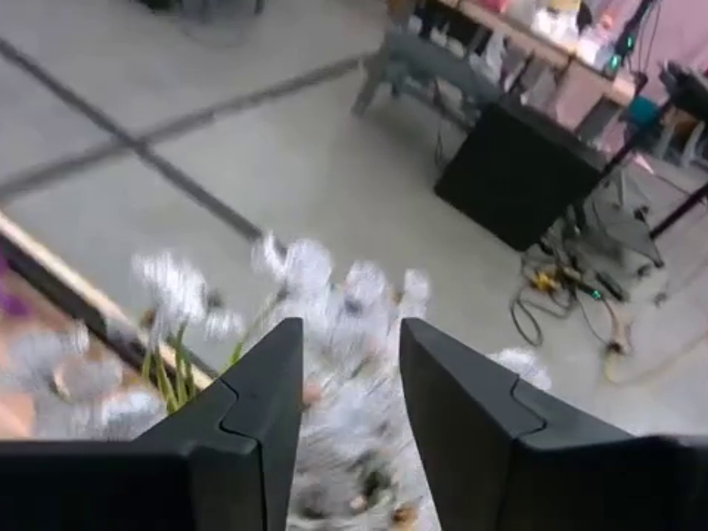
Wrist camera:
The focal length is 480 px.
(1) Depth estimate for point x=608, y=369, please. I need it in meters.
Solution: approx. 2.264 meters
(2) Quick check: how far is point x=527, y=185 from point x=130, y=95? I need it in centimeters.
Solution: approx. 198.8 centimeters
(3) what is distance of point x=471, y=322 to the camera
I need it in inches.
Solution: approx. 83.3 inches
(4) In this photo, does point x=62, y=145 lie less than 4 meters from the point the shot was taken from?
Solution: yes
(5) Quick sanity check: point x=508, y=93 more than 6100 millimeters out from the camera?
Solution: no
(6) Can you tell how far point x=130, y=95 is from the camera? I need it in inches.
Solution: approx. 86.7 inches
